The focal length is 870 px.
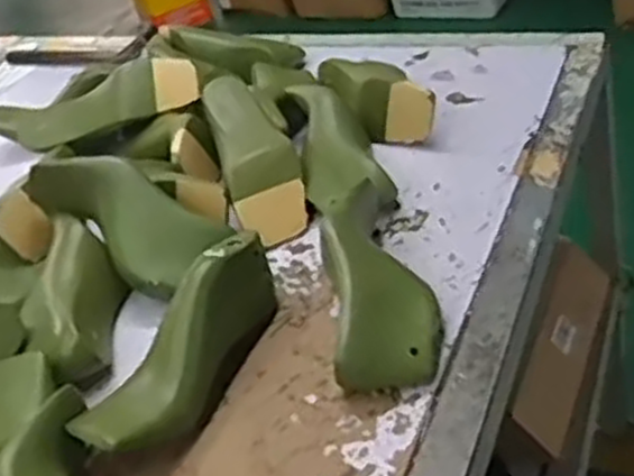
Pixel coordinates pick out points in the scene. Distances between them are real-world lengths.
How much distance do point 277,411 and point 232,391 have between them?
49 millimetres

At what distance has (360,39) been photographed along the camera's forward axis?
1.169 m

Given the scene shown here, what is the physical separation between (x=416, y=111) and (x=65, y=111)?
0.421m

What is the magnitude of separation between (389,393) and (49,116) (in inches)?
23.20

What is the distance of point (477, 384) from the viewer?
0.652m

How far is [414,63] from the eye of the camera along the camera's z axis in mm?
1103

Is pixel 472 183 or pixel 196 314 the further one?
pixel 472 183

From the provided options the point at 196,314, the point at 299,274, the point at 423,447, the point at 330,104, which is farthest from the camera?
the point at 330,104

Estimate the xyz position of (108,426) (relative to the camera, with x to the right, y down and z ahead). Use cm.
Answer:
(-14.6, 13.1, 65.1)

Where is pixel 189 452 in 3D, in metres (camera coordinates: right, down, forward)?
(-0.092, 0.155, 0.671)

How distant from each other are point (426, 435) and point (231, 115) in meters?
0.449

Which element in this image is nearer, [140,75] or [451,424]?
[451,424]

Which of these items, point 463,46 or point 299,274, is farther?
point 463,46

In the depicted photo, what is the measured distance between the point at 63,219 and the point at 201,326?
0.799 ft

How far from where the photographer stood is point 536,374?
1.052 meters

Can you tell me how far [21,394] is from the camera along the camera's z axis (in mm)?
711

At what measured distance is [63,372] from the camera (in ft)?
2.392

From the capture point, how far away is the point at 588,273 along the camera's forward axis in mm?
1172

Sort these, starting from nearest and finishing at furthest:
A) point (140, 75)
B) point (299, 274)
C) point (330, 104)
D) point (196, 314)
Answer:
point (196, 314), point (299, 274), point (330, 104), point (140, 75)

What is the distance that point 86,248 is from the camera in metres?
0.822

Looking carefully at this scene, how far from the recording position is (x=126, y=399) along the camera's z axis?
0.672 m

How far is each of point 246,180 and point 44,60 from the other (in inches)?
27.50

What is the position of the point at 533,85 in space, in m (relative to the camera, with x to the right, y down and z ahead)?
(0.255, -0.178, 0.984)
